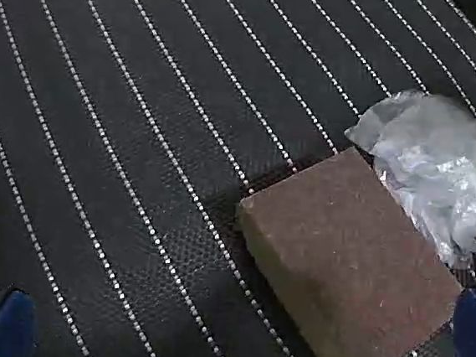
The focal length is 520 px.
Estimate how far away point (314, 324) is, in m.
0.153
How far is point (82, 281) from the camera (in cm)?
17.0
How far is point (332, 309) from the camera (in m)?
0.150
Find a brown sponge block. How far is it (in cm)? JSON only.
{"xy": [348, 265], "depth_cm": 15.9}
